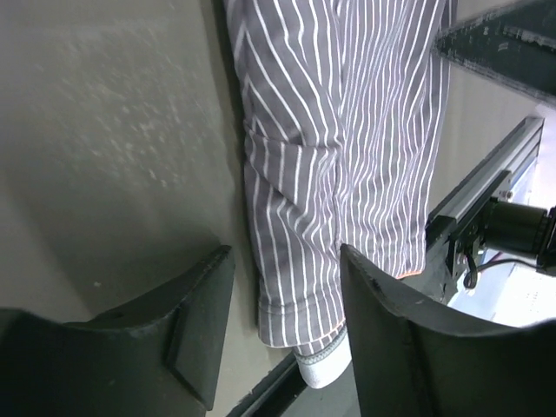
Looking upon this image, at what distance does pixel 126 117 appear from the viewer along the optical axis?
108 mm

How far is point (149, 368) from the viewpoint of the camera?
2.44 inches

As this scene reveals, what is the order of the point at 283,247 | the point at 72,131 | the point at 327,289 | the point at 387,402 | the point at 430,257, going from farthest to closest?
the point at 430,257
the point at 327,289
the point at 283,247
the point at 72,131
the point at 387,402

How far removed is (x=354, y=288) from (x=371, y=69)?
122 mm

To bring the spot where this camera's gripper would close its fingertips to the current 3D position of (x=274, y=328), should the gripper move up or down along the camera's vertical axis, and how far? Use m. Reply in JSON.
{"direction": "down", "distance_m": 0.040}

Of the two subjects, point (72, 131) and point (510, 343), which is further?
point (72, 131)

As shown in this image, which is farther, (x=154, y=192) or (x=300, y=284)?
(x=300, y=284)

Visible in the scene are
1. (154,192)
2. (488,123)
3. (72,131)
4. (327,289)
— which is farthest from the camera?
(488,123)

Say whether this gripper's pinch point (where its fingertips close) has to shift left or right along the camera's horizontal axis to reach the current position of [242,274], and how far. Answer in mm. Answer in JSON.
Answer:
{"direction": "left", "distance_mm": 20}

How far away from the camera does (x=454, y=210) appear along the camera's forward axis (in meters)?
0.375

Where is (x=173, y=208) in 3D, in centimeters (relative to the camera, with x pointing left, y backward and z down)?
(4.1, -12.7, 0.0)

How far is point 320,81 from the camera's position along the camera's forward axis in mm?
131

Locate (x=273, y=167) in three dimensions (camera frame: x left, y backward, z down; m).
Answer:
(0.004, -0.132, -0.016)

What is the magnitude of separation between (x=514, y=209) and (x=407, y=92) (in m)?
0.281

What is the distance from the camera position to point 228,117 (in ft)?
0.442

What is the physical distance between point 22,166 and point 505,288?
2.829 feet

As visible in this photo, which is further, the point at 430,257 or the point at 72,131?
the point at 430,257

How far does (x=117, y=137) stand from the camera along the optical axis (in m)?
0.107

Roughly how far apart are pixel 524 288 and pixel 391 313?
0.861 m

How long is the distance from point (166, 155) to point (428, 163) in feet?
0.625

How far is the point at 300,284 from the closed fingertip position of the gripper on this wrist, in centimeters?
2.1

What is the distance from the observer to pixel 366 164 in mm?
197

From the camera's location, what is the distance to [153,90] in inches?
4.40

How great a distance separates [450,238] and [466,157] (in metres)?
0.088

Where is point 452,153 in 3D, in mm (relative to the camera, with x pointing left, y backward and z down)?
(-162, -322, -53)

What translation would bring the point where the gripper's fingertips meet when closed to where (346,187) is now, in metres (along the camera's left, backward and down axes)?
(-0.033, -0.033, -0.031)

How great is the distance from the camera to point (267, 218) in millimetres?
142
